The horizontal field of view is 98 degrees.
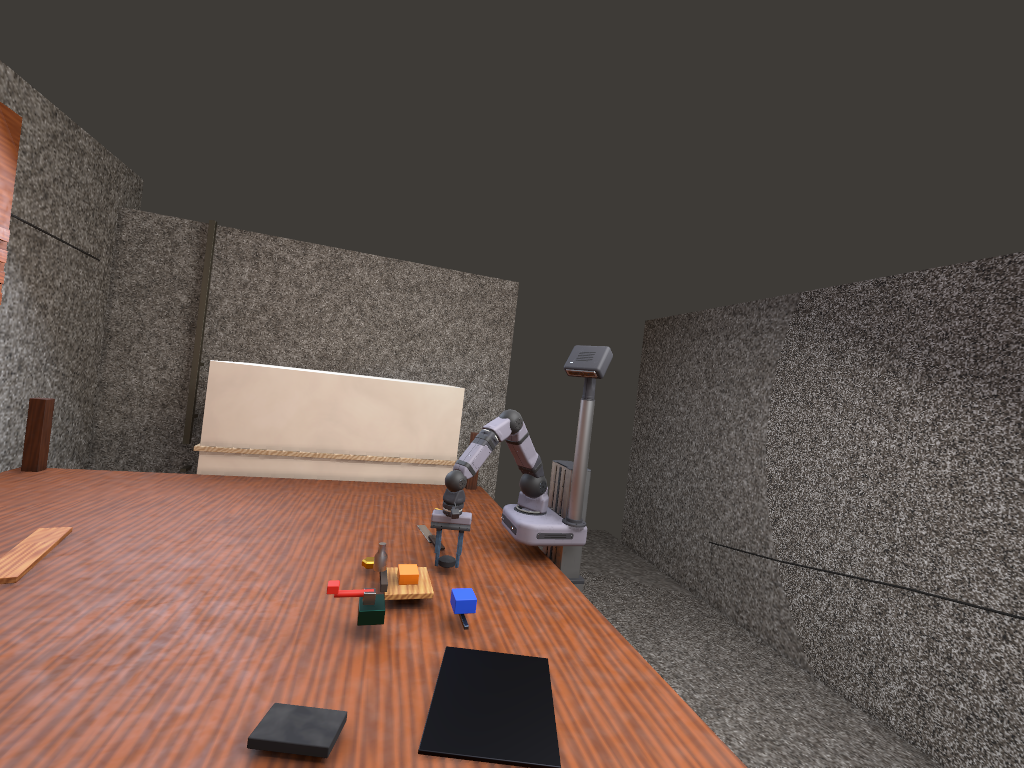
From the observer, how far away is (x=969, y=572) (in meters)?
1.984

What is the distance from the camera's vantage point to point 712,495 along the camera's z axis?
346.8 centimetres

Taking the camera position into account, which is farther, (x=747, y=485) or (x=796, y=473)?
(x=747, y=485)

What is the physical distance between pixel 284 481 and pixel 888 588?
3.148m

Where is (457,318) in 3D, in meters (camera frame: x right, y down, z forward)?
(-0.468, -0.562, 3.836)

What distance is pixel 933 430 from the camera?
216.7cm

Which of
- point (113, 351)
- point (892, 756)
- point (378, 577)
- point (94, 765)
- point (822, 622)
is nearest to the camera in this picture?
point (94, 765)

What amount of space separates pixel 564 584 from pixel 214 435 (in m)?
1.935

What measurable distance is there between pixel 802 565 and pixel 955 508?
2.915 ft

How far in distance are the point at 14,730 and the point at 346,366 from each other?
3006 mm

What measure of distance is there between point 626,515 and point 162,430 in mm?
4032

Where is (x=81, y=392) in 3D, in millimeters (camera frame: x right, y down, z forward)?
(-2826, 56, 2934)

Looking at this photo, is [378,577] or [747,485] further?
[747,485]

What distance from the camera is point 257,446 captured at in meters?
2.360

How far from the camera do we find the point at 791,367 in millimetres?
2939

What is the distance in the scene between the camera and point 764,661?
105.73 inches

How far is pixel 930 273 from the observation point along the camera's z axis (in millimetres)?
2252

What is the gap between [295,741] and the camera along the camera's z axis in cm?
70.9

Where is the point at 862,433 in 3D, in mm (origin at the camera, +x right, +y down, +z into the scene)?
(1941, 274, 2475)

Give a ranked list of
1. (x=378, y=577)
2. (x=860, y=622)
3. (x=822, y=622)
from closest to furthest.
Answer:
(x=378, y=577) → (x=860, y=622) → (x=822, y=622)

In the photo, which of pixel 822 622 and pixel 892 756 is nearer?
pixel 892 756

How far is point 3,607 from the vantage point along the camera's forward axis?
1.009m

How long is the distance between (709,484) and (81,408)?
14.681 feet
